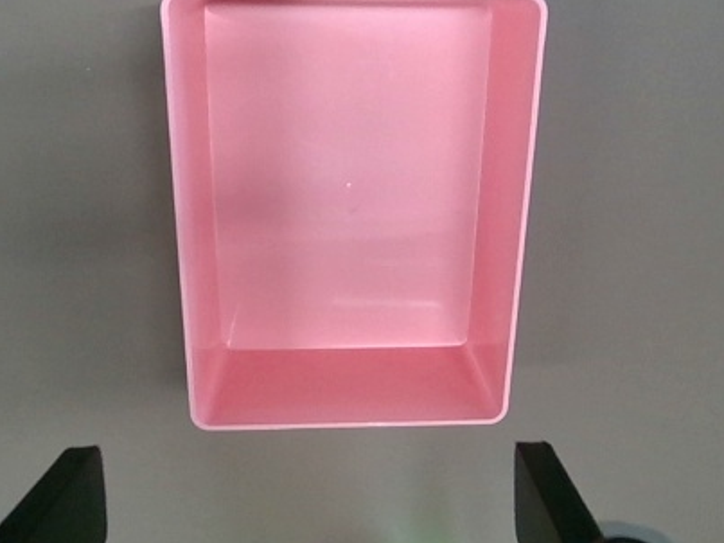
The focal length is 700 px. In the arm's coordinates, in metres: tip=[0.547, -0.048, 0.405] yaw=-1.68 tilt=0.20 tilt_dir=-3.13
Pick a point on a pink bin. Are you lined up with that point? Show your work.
Pink bin: at (354, 126)
Spot straight below the gripper: (323, 116)
Error right in the picture ≈ 0.025 m
Error up in the picture ≈ -0.009 m
Picture right, in the arm's axes = (cos(yaw), sin(yaw)) = (cos(-1.68), sin(-1.68)) = (-0.109, -0.994)
Picture up, in the arm's axes = (-sin(yaw), cos(yaw)) = (0.994, -0.109)
Move = error right × picture right + error up × picture up = 0.025 × (-0.109, -0.994) + (-0.009) × (0.994, -0.109) = (-0.012, -0.024) m
New position = tip + move = (0.547, -0.048) + (-0.012, -0.024) = (0.535, -0.072) m
Distance to move = √((-0.012)² + (-0.024)²) = 0.027 m
Lined up (within 0.02 m)? 0.027 ≥ 0.02, so no
